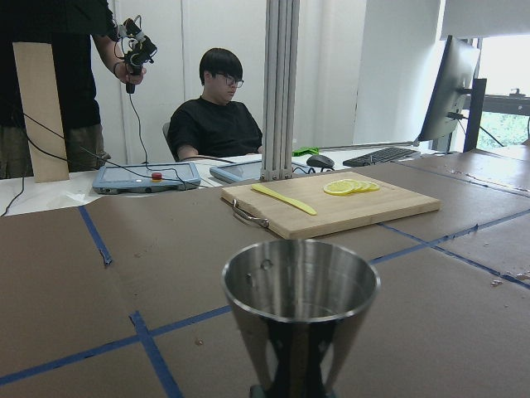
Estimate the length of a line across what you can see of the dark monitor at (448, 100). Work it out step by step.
True size ≈ 31.1 cm
Edge pixels: (438, 137), (466, 43)
Size in the image = √((466 − 438)² + (137 − 43)²) = 98 px
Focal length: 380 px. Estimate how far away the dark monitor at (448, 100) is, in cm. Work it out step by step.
Distance from the camera = focal length × true size / size in the image = 380 × 31.1 / 98 = 120.6 cm
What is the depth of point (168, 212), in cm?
65.2
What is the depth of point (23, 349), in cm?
32.5
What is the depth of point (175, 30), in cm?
250.0
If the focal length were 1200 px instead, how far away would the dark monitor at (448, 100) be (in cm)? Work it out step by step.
Distance from the camera = focal length × true size / size in the image = 1200 × 31.1 / 98 = 380.8 cm
